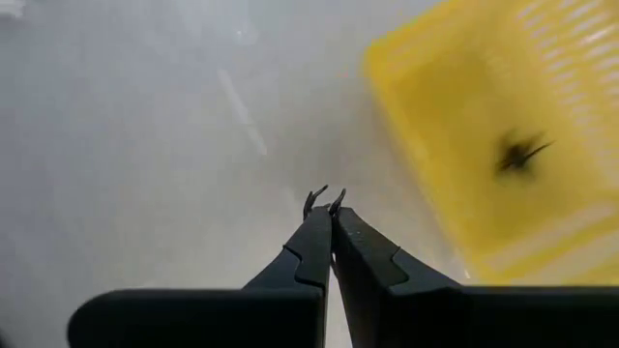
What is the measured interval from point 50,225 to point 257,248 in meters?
0.144

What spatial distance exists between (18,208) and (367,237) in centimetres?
25.0

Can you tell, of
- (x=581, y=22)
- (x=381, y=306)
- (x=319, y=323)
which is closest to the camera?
(x=319, y=323)

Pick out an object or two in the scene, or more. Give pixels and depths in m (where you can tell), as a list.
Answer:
- black spider [337,204]
- yellow basket [503,145]: 0.189 m

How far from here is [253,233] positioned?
20.6 cm

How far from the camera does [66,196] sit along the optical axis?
8.30 inches

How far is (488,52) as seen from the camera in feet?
0.606

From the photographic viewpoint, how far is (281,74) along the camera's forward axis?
0.643 feet

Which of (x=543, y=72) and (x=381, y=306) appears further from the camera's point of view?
(x=543, y=72)

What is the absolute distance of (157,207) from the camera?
0.683 ft

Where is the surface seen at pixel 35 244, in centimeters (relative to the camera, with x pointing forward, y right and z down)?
(21.5, -18.8, 4.9)

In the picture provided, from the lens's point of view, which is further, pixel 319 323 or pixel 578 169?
pixel 578 169

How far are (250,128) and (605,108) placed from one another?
215 millimetres

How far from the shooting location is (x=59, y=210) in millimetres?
212

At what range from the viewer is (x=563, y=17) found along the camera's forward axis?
183 millimetres

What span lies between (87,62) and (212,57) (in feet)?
0.271

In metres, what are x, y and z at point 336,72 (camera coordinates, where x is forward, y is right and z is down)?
(0.194, 0.017, -0.062)

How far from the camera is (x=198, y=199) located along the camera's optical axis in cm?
20.6
